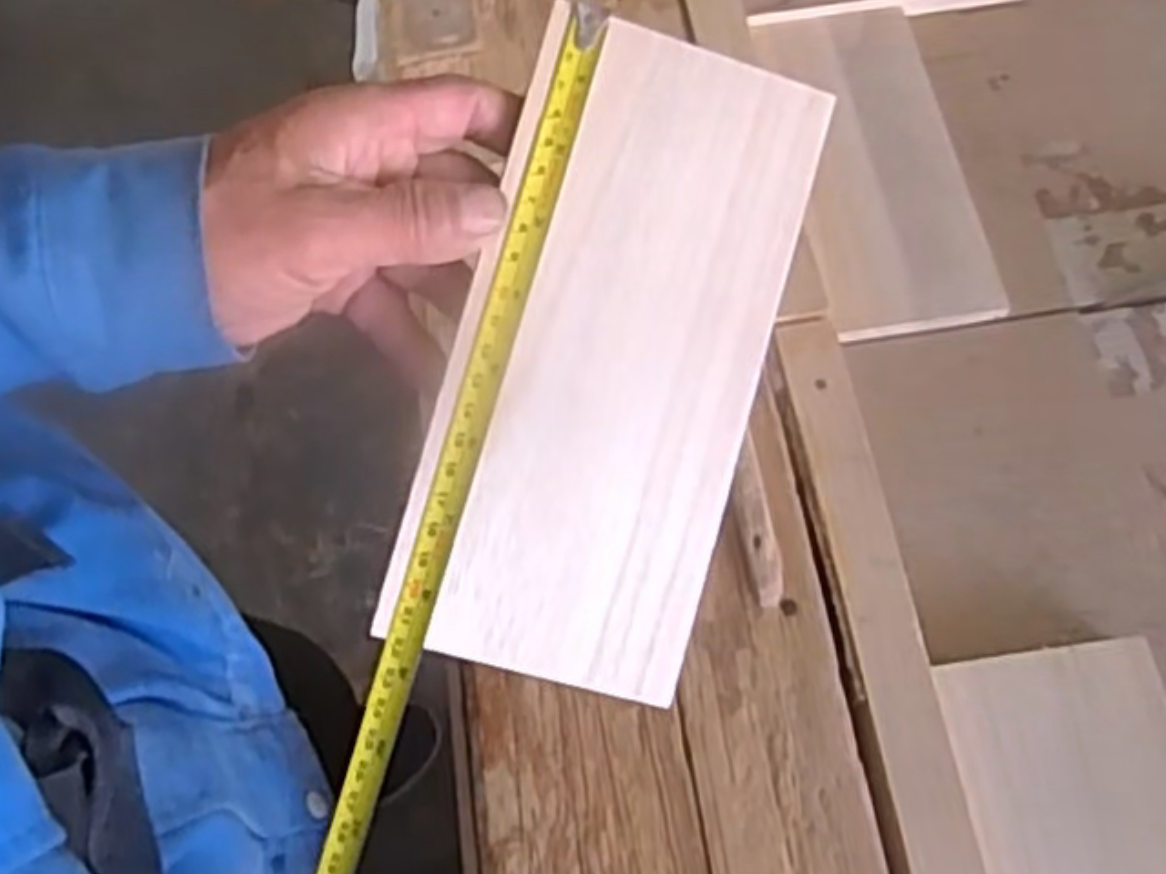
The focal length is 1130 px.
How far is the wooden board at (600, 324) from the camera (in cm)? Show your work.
Edges: (702, 48), (520, 674)
Real span ≈ 21.5 cm
Span in the image = √((702 − 520)² + (674 − 48)²) = 652 px
Distance from the camera = focal length × real span / span in the image = 1130 × 21.5 / 652 = 37.3 cm
